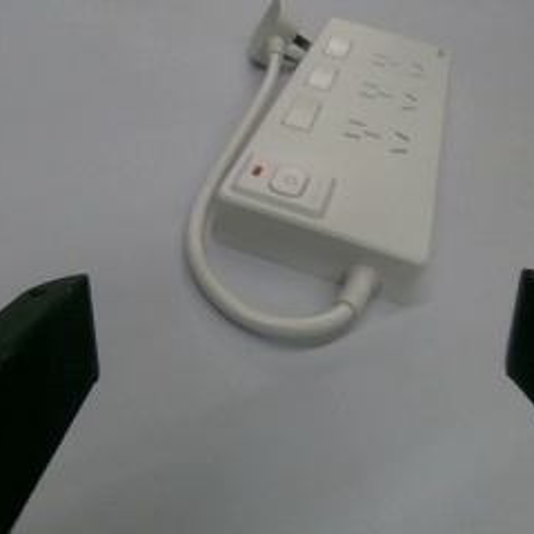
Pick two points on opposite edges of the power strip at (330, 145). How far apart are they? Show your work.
Real size ≈ 8.2 cm
Edge pixels: (263, 123), (434, 180)
Apparent size = sqrt((434 - 263)^2 + (180 - 123)^2) = 180 px
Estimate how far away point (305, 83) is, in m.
0.26
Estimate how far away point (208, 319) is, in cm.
17.9
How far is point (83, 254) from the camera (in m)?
0.19
